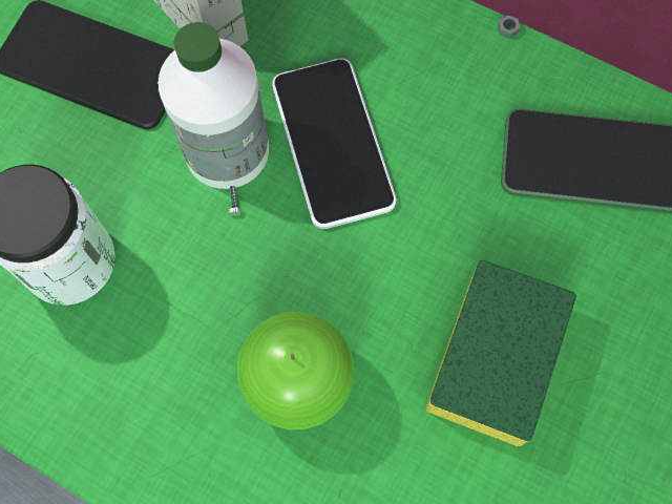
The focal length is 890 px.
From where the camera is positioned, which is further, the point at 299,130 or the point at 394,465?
the point at 299,130

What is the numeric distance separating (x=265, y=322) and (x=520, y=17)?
0.87 m

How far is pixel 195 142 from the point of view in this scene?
643mm

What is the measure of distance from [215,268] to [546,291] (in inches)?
9.93

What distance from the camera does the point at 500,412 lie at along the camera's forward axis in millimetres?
621

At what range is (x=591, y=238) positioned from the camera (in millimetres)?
703

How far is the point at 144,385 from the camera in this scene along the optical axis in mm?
667

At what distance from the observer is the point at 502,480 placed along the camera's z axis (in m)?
0.64

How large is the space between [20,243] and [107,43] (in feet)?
0.80

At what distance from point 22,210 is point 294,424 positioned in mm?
235

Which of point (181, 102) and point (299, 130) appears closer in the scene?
point (181, 102)

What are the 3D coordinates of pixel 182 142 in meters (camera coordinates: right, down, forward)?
(-0.115, -0.082, 0.662)

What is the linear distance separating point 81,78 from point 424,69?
29.0 centimetres

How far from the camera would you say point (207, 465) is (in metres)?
0.65

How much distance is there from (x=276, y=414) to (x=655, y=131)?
383 mm

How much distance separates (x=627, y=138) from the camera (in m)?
0.72

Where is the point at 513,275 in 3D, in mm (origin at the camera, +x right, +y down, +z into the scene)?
(130, 17, 654)

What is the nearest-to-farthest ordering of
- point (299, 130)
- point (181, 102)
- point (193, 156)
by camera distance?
point (181, 102) < point (193, 156) < point (299, 130)

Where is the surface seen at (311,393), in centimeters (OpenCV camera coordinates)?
(-1.7, 9.4, 59.4)

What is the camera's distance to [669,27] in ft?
3.88

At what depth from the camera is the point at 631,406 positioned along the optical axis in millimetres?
660

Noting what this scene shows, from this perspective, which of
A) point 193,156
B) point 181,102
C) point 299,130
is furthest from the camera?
point 299,130

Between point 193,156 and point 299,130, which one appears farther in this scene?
point 299,130
